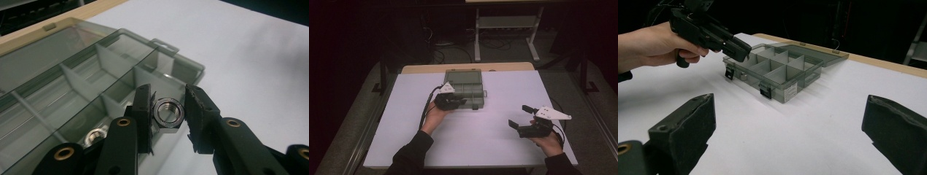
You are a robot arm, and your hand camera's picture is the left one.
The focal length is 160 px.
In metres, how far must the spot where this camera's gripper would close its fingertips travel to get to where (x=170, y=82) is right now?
0.107

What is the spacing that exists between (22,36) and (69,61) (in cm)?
15.3

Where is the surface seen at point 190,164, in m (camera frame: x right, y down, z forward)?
(0.035, 0.075, 0.154)

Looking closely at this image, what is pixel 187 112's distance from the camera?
9.1cm

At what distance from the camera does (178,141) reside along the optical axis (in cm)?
16.8

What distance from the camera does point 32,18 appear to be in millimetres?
1677

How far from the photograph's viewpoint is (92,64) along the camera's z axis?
213 millimetres

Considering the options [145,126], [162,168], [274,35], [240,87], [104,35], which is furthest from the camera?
[274,35]

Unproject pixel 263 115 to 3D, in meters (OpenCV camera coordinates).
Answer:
(0.137, 0.035, 0.197)

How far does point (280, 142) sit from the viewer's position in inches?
6.93

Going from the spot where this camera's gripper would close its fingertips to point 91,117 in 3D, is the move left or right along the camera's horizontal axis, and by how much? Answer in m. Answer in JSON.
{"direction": "left", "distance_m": 0.072}

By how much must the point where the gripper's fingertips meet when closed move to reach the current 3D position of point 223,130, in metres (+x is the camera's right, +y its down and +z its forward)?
(0.017, 0.009, -0.052)

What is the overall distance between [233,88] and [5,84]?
0.302 meters

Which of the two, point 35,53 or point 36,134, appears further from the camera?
point 35,53

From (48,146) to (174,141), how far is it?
0.114m

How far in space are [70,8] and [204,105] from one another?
2271 mm

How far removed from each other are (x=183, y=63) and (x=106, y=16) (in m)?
0.221

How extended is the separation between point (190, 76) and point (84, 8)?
336 mm

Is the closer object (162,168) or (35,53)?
(162,168)

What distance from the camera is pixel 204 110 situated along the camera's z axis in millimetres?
69

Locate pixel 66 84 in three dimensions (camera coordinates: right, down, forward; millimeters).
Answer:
(-112, -3, 200)

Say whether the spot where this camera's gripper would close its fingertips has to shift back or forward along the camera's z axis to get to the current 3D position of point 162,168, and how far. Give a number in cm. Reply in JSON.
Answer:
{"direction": "forward", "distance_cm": 3.6}

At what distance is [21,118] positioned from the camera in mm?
170

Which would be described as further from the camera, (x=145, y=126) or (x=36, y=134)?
(x=36, y=134)

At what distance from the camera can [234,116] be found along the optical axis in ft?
0.630

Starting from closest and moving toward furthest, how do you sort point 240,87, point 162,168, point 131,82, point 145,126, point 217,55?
point 145,126 → point 162,168 → point 131,82 → point 240,87 → point 217,55

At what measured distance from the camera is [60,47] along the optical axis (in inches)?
9.85
